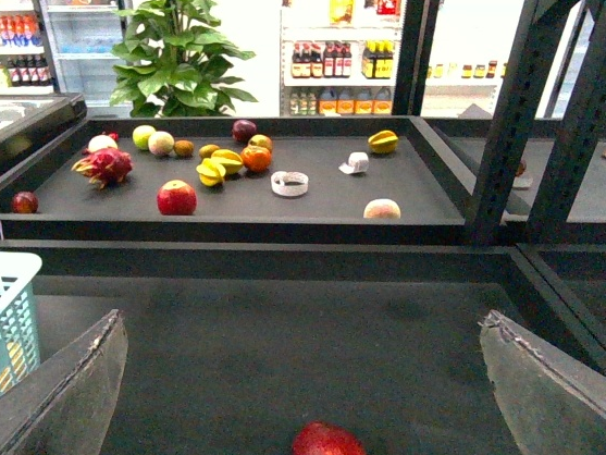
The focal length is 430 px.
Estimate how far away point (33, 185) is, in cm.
118.2
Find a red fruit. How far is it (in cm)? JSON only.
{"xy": [329, 453], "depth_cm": 47.2}
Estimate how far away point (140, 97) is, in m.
2.131
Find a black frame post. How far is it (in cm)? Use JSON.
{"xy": [421, 16], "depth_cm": 162.3}
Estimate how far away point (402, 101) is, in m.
1.789
